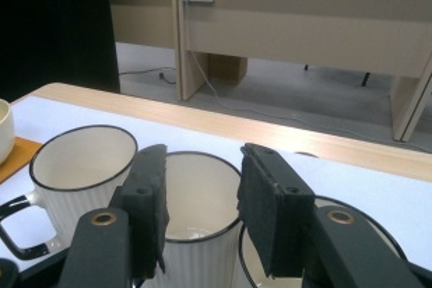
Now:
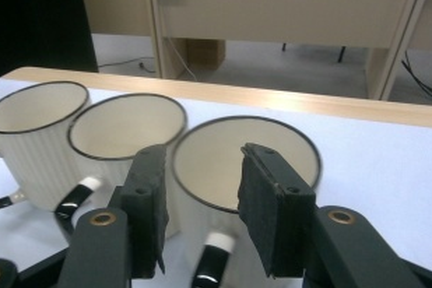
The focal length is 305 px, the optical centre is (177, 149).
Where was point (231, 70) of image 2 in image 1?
[252, 87]
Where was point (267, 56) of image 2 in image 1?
[289, 75]
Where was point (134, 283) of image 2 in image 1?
out of view
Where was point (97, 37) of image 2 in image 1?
[120, 45]
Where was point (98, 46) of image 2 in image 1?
[120, 55]
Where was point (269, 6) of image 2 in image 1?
[296, 27]
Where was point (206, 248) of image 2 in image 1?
out of view
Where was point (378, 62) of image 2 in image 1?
[405, 90]
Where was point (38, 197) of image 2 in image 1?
hidden
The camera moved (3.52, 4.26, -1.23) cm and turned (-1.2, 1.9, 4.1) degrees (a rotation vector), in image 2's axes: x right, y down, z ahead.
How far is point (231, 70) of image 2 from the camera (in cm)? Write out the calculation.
In image 1: (252, 87)
Lens distortion: small
Without the rotation = (252, 87) rotated by (1.2, -1.9, -4.1) degrees = (237, 76)
Disparity in x = 237 − 231 = 6 px, too small to triangulate
Depth by eye ≈ 210.6 cm
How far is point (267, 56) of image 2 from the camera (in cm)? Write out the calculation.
In image 1: (289, 75)
Lens distortion: small
Without the rotation = (289, 75) rotated by (1.2, -1.9, -4.1) degrees = (273, 62)
Disparity in x = 273 − 267 = 6 px, too small to triangulate
Depth by eye ≈ 223.8 cm
